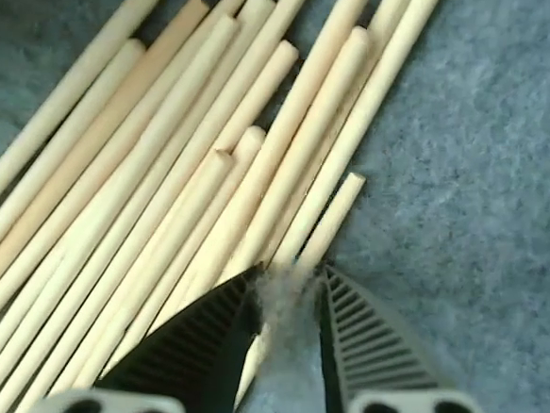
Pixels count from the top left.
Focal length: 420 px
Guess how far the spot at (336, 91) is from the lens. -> 10.1cm
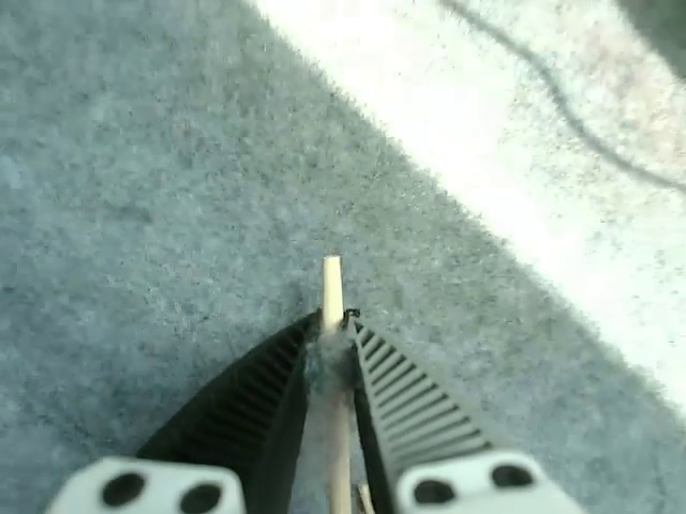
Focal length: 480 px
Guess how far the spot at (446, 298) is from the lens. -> 15.2cm
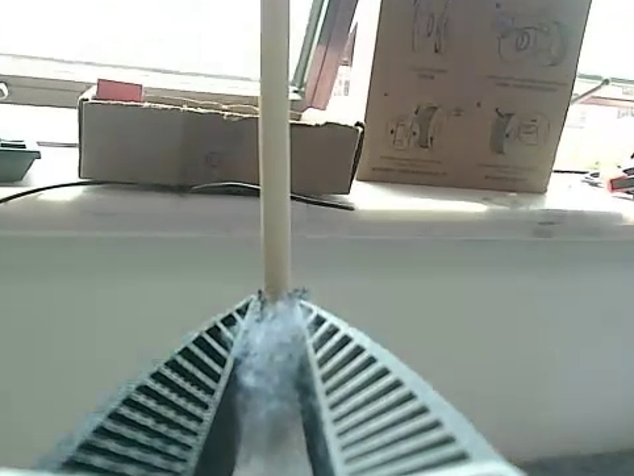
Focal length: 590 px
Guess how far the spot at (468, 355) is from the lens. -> 54.5cm
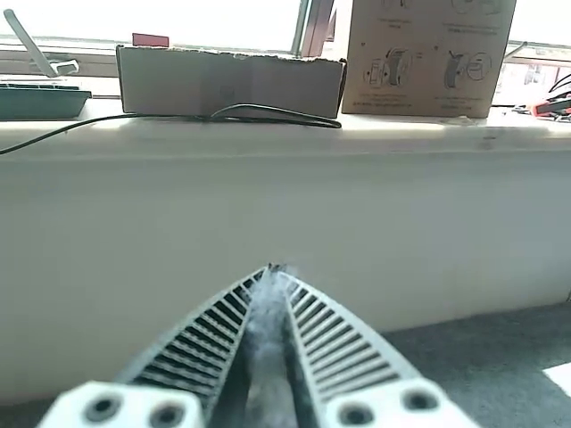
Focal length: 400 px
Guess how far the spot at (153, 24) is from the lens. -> 72.3cm
